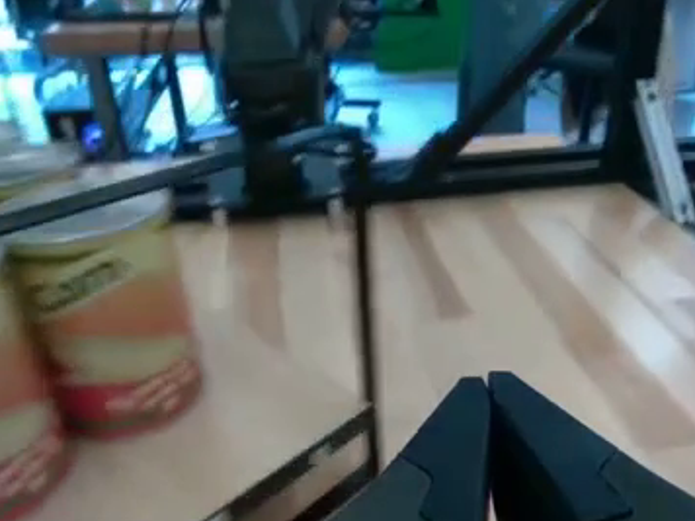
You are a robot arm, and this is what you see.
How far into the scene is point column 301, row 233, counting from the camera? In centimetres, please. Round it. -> 58 centimetres
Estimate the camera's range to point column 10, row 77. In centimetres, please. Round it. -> 373 centimetres
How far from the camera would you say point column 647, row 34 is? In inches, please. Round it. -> 23 inches
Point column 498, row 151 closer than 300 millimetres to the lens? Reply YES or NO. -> NO
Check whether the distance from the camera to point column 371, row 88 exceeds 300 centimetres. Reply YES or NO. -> YES
